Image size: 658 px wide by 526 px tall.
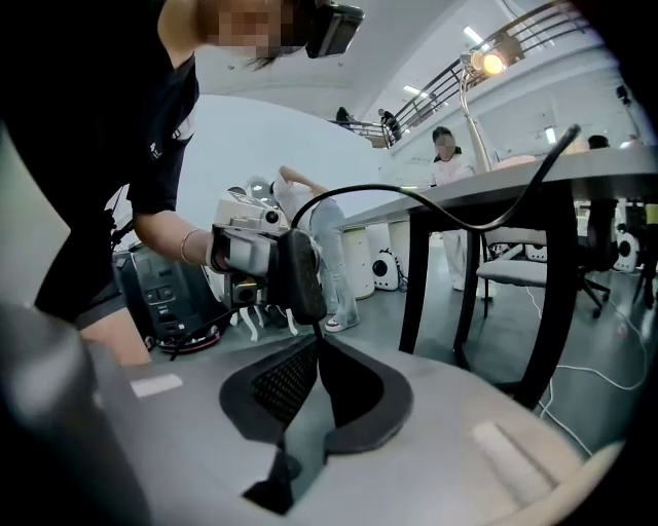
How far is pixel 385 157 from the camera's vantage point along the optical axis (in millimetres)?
3886

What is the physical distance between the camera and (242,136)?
1538mm

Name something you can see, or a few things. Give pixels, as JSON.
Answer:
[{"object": "black case", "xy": [159, 293]}, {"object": "black cord", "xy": [432, 205]}, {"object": "switch", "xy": [296, 272]}, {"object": "dark-legged table", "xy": [555, 277]}, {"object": "chair", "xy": [524, 269]}]

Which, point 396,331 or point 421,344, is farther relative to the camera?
point 396,331

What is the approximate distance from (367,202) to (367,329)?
1.692 m

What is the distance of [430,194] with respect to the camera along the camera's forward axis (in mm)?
139

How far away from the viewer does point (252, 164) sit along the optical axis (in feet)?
5.358

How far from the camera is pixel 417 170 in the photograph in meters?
4.284

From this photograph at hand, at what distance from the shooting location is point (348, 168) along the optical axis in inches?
78.26

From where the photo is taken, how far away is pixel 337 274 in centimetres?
104.8

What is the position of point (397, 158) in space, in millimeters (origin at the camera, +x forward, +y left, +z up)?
(3561, -1963, 2692)

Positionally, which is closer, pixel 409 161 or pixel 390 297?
pixel 390 297

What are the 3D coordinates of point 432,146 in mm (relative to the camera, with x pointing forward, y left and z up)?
(2730, -2512, 2613)

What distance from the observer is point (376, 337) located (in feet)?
3.128

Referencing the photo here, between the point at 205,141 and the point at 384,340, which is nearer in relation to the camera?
the point at 384,340

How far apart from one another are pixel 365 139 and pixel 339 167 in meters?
0.746

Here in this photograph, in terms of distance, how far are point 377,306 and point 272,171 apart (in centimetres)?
192.6

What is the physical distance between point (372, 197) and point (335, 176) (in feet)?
2.027
